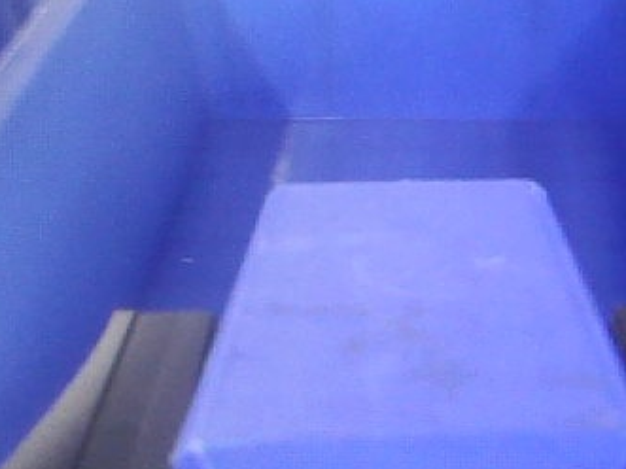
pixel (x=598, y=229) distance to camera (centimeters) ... 53.5
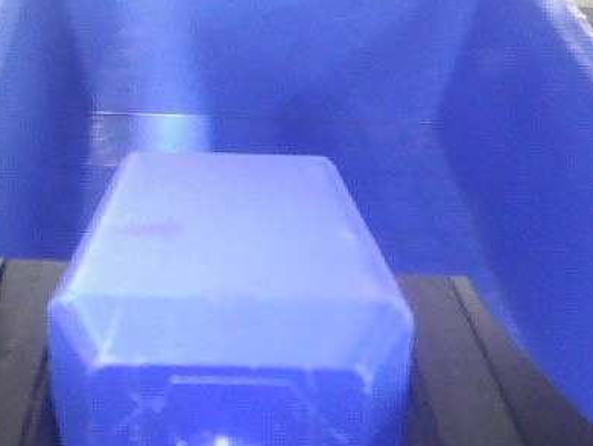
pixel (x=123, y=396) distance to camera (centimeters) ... 8.0
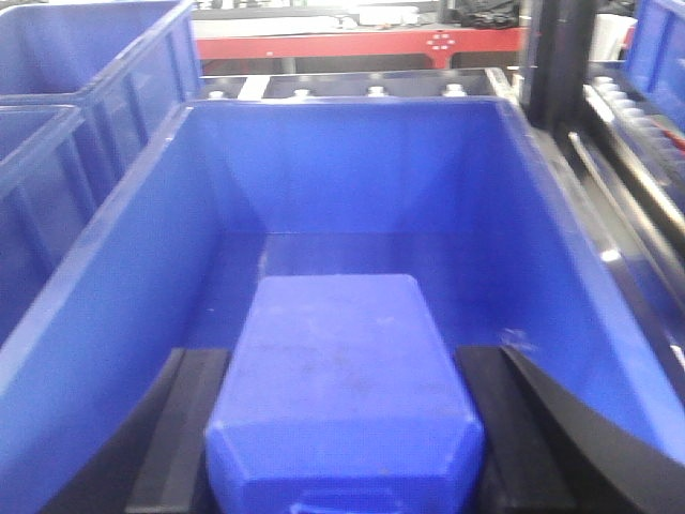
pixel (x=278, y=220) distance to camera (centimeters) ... 64.9
